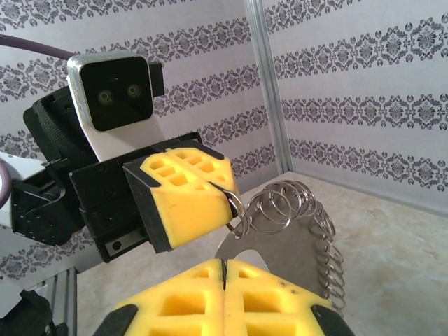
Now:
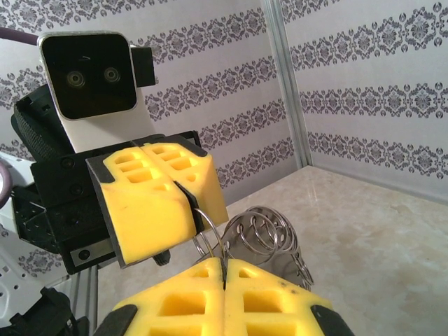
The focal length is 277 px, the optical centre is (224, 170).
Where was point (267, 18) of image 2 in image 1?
[252, 28]
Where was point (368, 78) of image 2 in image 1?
[346, 89]
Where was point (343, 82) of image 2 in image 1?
[323, 92]
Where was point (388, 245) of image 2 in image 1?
[365, 246]
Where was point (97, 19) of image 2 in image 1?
[84, 20]
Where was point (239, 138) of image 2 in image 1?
[223, 143]
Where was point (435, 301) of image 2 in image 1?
[408, 296]
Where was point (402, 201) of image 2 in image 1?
[377, 205]
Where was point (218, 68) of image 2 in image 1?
[204, 73]
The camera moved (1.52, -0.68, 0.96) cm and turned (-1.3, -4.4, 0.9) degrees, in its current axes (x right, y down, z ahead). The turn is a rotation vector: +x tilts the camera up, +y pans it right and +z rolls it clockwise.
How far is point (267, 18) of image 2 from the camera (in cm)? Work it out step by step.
Same point in image 1: (252, 28)
Lens distortion: small
Without the rotation = (252, 28) rotated by (1.3, 4.4, -0.9) degrees = (272, 18)
Shift in x = 272 - 267 = 5 px, too small to triangulate
Estimated depth ≈ 80.4 cm
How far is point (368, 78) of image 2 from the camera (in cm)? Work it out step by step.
Same point in image 1: (346, 89)
Lens distortion: small
Without the rotation = (346, 89) rotated by (1.3, 4.4, -0.9) degrees = (372, 77)
Shift in x = 372 - 368 = 4 px, too small to triangulate
Estimated depth ≈ 63.4 cm
